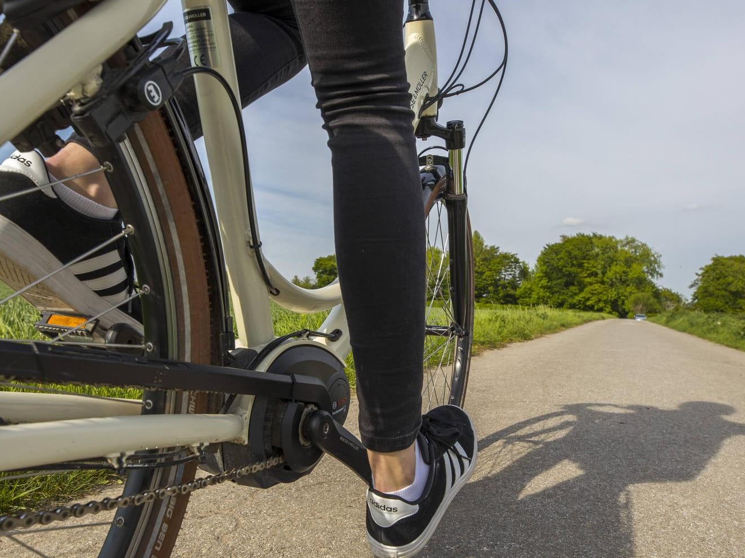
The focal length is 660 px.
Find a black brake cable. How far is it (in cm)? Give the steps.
Pixel: (245, 172)
Endpoints: (213, 69), (273, 294)
Span in pixels = √((273 − 213)² + (294 − 69)²) = 233 px
Actual span ≈ 29.8 cm
Distance = focal length × actual span / span in pixels = 660 × 29.8 / 233 = 84.4 cm
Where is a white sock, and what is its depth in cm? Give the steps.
Pixel: (82, 202)
Endpoints: (48, 179), (113, 217)
Span in pixels = √((113 − 48)² + (217 − 179)²) = 75 px
Actual span ≈ 7.7 cm
Distance = focal length × actual span / span in pixels = 660 × 7.7 / 75 = 67.8 cm
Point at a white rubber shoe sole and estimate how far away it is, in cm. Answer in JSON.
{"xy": [24, 262], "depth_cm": 66.5}
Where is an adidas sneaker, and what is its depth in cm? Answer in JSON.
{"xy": [43, 244], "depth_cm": 67.0}
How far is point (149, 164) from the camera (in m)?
0.636
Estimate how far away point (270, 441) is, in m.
0.736
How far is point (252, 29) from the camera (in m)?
0.959
